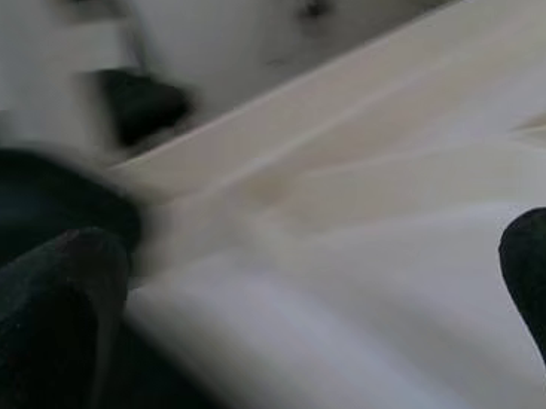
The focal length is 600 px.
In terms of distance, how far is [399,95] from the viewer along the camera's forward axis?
1.045ft

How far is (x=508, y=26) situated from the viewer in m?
0.382

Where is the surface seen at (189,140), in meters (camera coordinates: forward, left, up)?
(0.298, 0.042, 0.032)

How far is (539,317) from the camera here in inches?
3.54

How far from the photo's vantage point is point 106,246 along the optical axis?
94 mm

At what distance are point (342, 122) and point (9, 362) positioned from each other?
24.7 centimetres

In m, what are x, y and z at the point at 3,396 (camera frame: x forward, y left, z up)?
(0.064, 0.029, -0.020)

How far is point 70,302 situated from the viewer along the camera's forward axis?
0.248 feet

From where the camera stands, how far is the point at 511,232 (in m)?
0.102

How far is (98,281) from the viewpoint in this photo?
3.34 inches

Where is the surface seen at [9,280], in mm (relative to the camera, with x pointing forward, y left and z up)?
(75, 33, -9)

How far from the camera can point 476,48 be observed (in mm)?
359

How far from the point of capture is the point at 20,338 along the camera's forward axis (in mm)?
67
